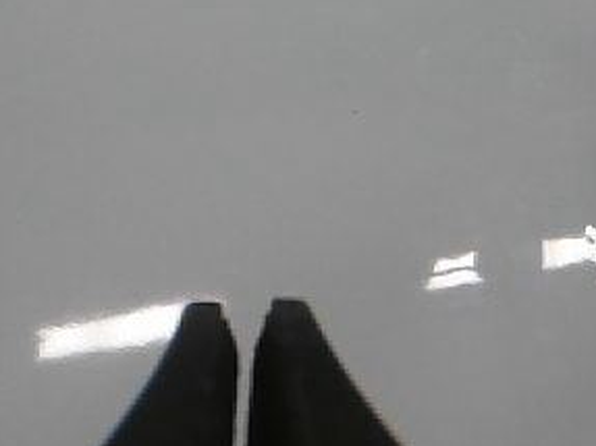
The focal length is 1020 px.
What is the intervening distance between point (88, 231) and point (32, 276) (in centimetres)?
2.2

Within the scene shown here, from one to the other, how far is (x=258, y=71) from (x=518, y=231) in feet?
0.393

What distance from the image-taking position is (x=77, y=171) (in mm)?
325

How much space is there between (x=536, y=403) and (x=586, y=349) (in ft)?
0.104

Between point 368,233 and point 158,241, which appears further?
point 368,233

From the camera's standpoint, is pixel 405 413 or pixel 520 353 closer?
pixel 405 413

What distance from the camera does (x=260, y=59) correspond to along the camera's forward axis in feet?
1.177

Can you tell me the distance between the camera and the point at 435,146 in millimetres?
387

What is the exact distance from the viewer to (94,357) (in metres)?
0.322

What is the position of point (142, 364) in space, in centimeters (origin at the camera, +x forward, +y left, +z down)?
(32.8, 4.9, 4.4)

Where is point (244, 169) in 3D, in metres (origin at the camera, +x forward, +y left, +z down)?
(0.351, 0.018, -0.018)

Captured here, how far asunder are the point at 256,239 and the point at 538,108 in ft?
0.447

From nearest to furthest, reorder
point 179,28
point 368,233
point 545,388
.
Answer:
point 179,28
point 368,233
point 545,388

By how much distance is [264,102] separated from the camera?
1.171 ft

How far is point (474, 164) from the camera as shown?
15.52 inches

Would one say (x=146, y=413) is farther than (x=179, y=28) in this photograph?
No

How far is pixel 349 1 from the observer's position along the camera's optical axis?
1.241 ft

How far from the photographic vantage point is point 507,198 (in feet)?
1.309

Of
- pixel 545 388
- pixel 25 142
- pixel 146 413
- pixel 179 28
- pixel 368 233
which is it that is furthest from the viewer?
pixel 545 388

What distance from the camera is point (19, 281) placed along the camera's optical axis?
0.314 meters

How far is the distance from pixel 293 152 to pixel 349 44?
0.049 meters

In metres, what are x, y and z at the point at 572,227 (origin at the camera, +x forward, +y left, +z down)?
(0.411, -0.107, 0.001)
